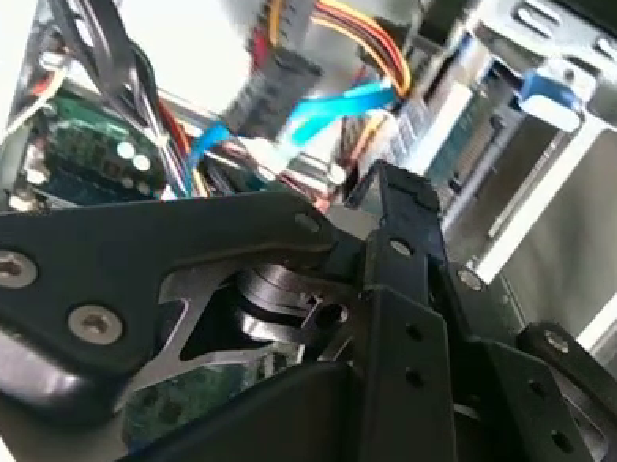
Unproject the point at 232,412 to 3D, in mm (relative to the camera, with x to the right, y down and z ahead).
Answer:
(-9, 21, 75)

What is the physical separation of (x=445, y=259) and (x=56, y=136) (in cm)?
26.8

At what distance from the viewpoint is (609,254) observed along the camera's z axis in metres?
0.246

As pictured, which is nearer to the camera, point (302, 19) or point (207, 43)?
point (302, 19)

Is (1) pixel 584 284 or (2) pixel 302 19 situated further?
(1) pixel 584 284

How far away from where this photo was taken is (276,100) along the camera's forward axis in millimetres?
151

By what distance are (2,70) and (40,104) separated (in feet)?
0.506

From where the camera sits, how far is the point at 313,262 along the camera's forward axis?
11.1cm

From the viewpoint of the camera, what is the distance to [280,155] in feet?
0.931

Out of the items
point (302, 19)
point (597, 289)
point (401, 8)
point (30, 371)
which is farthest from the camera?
point (401, 8)

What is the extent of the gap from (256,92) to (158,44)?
0.658 feet

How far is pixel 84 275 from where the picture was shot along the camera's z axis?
80 millimetres

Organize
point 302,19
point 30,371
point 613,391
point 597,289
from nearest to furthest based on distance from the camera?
1. point 30,371
2. point 613,391
3. point 302,19
4. point 597,289

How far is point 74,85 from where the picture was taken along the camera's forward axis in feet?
1.082

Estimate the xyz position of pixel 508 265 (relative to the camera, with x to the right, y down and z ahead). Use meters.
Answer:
(0.104, 0.018, 0.319)

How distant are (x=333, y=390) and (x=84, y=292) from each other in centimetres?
3.4

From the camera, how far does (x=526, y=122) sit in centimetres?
18.4

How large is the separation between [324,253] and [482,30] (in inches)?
4.20

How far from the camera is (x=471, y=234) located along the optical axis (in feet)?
0.669

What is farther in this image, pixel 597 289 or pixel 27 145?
pixel 27 145

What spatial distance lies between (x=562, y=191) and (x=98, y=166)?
0.239 m

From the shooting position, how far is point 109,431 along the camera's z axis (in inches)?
2.87

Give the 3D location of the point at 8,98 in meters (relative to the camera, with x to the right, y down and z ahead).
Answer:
(-0.081, -0.036, 0.175)
